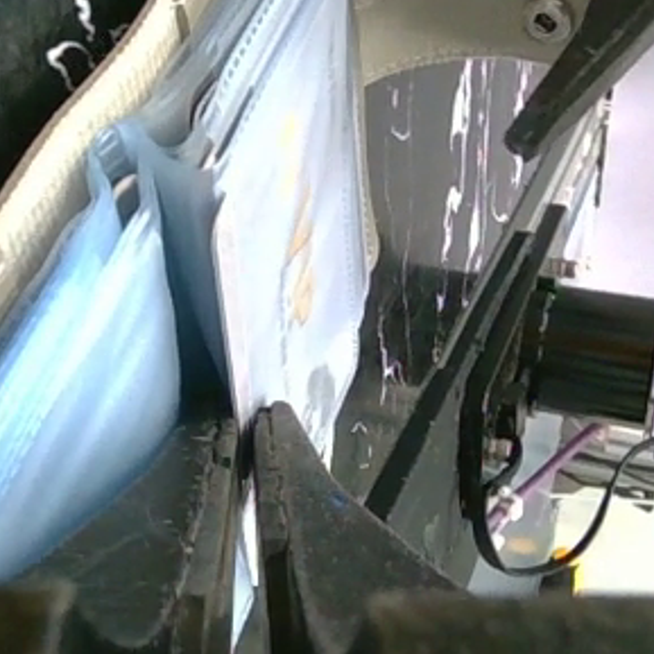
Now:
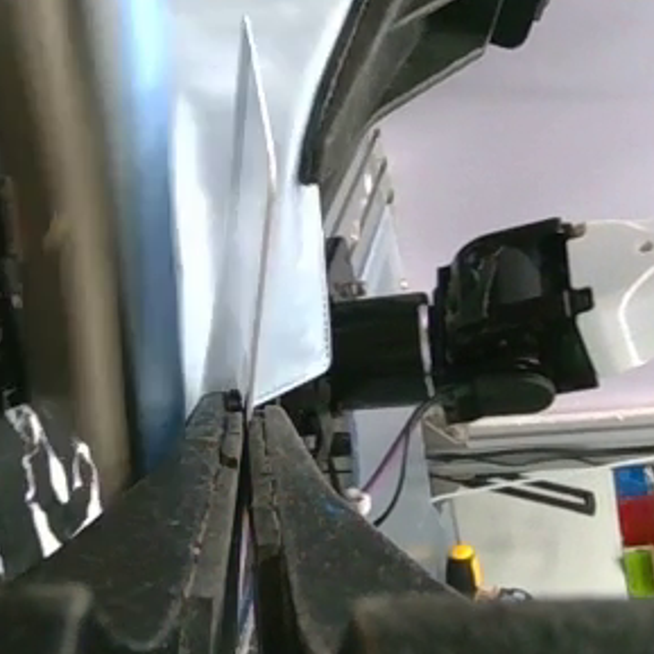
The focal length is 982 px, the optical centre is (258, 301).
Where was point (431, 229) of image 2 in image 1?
[636, 210]
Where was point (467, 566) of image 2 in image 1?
[568, 566]
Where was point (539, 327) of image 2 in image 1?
out of view
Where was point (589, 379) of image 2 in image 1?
out of view
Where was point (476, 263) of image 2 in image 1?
out of view
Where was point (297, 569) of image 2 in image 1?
on the gripper
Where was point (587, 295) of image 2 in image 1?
out of view
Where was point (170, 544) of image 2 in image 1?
on the gripper
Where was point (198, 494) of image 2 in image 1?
on the gripper
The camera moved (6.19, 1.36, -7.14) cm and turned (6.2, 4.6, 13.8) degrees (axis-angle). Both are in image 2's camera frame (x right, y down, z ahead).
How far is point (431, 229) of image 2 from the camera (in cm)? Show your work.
In image 1: (636, 210)
Lens distortion: small
With the camera's turn undone = (636, 210) rotated by (-6.2, -4.6, -13.8) degrees = (527, 241)
Shift in x = 527 - 431 = 96 px
Pixels from centre = 527 - 258 = 269 px
Depth = (focal length * move right - pixels from centre * move ahead) / shift = (982 * 6.19 - 269 * (-7.14)) / 96 = (6078.58 - (-1920.66)) / 96 = 7999.24 / 96 = 83.3 cm
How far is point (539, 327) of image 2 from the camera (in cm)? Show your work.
In image 1: out of view, so can't triangulate
Depth ~ 47.2 cm
